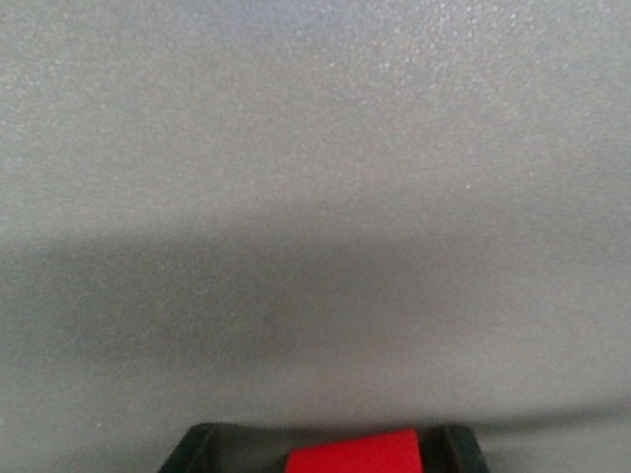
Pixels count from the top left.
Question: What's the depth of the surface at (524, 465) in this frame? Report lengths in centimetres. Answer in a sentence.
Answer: The surface at (524, 465) appears at a camera distance of 14.6 centimetres.

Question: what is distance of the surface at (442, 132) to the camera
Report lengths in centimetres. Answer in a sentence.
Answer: The surface at (442, 132) has a depth from the camera of 13.3 centimetres.

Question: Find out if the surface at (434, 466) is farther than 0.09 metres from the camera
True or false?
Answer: True.

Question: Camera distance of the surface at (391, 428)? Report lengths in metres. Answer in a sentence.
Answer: In this image, the depth of the surface at (391, 428) is roughly 0.146 metres.

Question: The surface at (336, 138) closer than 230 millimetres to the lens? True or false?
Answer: True.

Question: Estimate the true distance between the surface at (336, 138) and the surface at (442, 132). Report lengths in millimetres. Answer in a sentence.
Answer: The Euclidean distance from the surface at (336, 138) to the surface at (442, 132) measures 25 millimetres.

